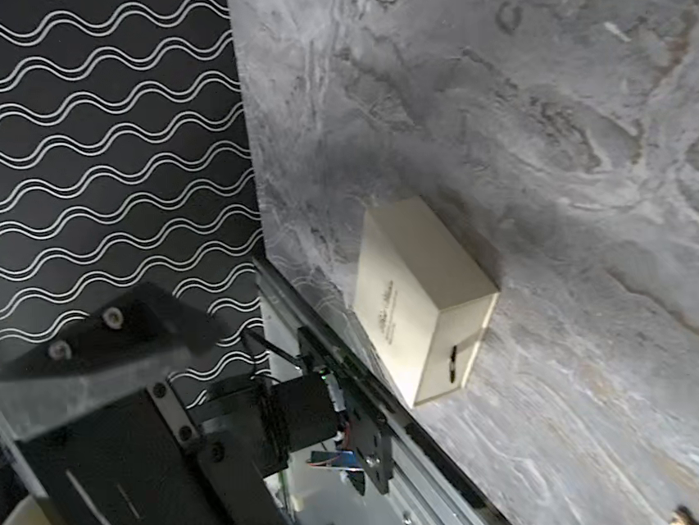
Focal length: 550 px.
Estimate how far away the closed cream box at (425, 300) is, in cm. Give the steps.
Actual span ≈ 10.8 cm
Endpoints: (377, 202), (466, 382)
Span in pixels = sqrt((466 - 377)^2 + (382 - 202)^2) = 201 px
Distance from the camera = focal length * actual span / span in pixels = 550 * 10.8 / 201 = 29.6 cm
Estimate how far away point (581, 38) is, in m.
0.193
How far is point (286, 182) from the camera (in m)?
0.572
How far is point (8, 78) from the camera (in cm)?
62.1
